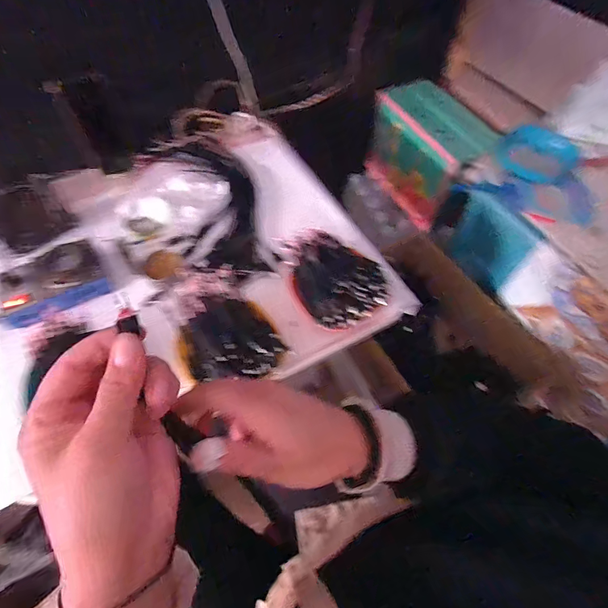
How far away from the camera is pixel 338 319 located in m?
0.500

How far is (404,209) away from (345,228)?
468 mm

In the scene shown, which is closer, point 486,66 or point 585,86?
point 585,86

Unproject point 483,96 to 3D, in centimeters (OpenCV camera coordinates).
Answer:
(42.9, -49.4, 83.1)

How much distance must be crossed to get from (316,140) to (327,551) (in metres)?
1.107

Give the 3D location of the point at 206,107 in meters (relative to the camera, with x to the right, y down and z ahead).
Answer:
(-0.205, -0.414, 0.732)

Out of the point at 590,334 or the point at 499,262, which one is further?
the point at 499,262

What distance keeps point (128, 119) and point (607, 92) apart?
35.52 inches

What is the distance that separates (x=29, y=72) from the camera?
594 mm

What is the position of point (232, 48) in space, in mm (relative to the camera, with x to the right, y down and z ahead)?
(-138, -494, 673)

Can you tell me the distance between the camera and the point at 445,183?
2.788 ft

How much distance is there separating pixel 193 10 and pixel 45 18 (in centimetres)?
23.9

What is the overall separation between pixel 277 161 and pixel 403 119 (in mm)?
401

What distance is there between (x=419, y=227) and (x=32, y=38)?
3.009ft

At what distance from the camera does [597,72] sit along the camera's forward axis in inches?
24.44

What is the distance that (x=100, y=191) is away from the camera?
65.3 cm

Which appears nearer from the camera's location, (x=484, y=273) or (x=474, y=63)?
(x=484, y=273)

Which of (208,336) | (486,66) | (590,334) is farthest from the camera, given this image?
(486,66)

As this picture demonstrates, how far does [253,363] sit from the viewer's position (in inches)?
17.76

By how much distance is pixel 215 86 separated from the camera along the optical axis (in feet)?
2.347

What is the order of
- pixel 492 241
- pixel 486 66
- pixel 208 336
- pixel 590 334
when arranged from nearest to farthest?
pixel 208 336
pixel 590 334
pixel 492 241
pixel 486 66

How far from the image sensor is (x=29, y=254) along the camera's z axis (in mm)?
569

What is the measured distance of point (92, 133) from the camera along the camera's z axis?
679 millimetres
